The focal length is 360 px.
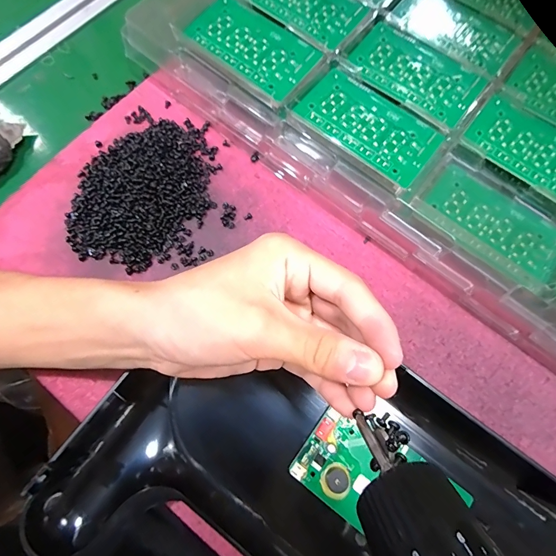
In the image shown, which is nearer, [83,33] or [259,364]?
[259,364]

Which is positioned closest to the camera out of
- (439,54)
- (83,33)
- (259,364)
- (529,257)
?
(259,364)

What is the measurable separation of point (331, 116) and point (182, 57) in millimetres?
126

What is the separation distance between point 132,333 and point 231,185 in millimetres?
170

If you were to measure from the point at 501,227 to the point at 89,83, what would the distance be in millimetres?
378

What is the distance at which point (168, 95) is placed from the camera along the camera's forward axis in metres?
0.320

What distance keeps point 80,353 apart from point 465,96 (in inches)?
13.07

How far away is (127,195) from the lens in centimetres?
28.0

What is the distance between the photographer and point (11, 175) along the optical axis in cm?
30.4

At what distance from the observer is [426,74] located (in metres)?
0.294

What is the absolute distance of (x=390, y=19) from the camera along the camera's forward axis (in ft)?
1.027

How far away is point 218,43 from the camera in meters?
0.290

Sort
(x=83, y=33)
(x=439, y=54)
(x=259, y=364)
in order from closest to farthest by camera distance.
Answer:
(x=259, y=364) → (x=439, y=54) → (x=83, y=33)

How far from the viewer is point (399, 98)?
0.945 ft

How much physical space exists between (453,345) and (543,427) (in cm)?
8.3

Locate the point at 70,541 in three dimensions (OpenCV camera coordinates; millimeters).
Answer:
(-120, 152, 208)

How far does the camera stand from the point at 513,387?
10.46 inches

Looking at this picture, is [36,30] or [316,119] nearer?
[316,119]

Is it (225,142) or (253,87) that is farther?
(225,142)

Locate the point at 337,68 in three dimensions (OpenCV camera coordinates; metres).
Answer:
(0.049, -0.171, 0.291)

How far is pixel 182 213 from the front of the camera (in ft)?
0.935

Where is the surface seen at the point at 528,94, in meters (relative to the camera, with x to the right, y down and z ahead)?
(0.210, -0.153, 0.298)

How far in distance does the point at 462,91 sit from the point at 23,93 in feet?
1.261
